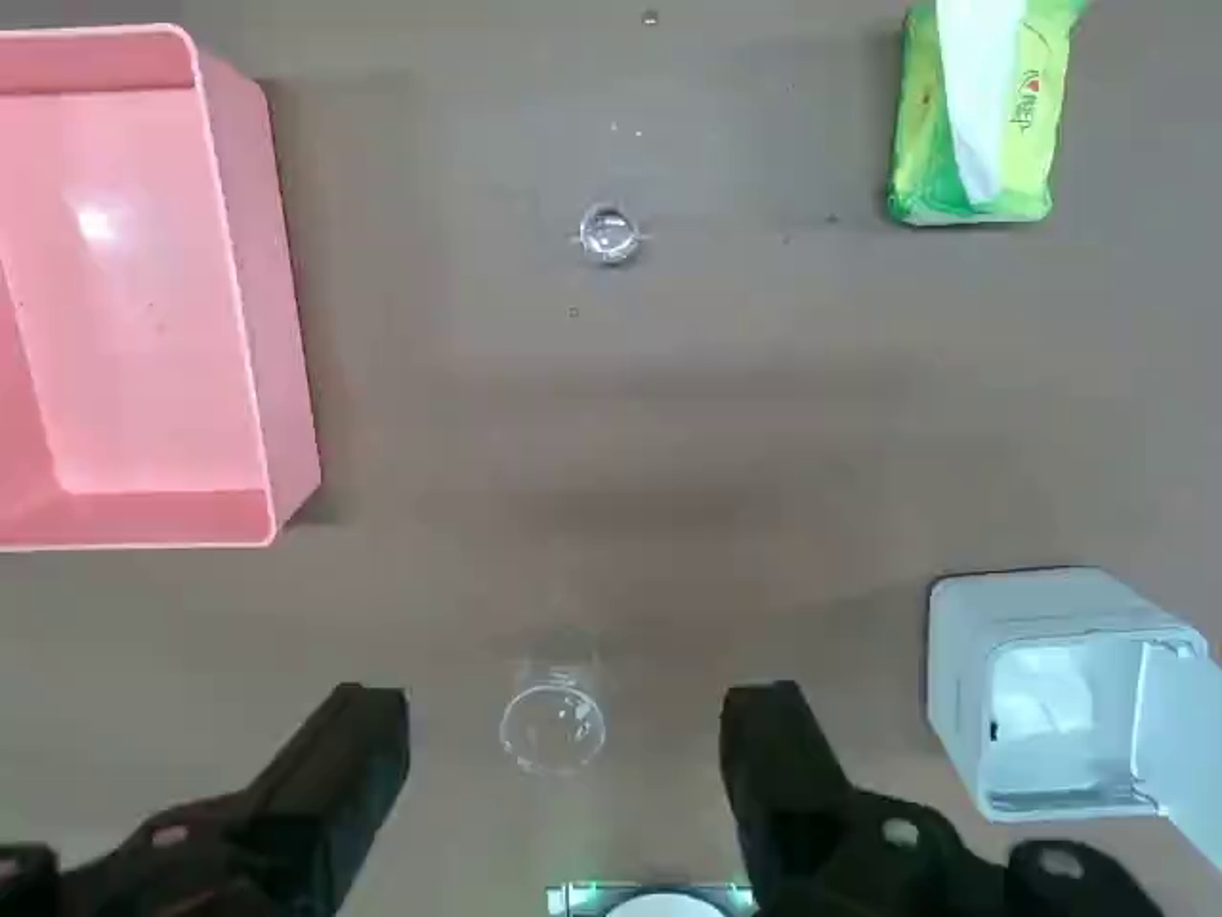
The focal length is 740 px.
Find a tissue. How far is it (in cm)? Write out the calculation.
Pixel: (986, 62)
Opposite edges: (899, 102), (1059, 118)
Size in the image = sqrt((1059 - 899)^2 + (118 - 102)^2) = 161 px
Actual size ≈ 9.7 cm
Depth = focal length * actual size / size in the image = 740 * 9.7 / 161 = 44.6 cm
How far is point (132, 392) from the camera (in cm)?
58.1
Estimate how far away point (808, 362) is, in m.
0.560
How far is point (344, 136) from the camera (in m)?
0.526
